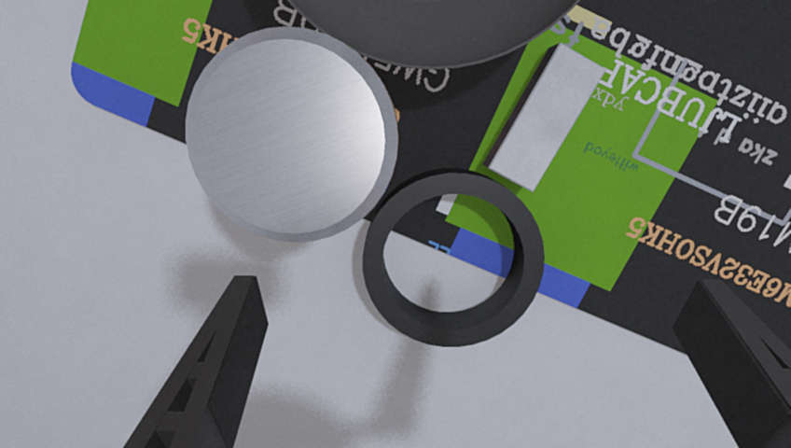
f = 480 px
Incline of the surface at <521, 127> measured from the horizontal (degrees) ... 0
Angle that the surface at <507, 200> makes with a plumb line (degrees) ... 90
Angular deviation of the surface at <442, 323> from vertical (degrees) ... 0
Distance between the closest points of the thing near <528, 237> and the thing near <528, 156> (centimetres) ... 0.4
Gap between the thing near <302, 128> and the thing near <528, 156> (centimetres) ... 5.0
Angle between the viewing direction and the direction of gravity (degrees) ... 13
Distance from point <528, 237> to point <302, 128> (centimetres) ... 15.1
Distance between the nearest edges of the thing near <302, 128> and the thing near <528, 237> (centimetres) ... 1.3
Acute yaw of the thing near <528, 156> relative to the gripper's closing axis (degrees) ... 62
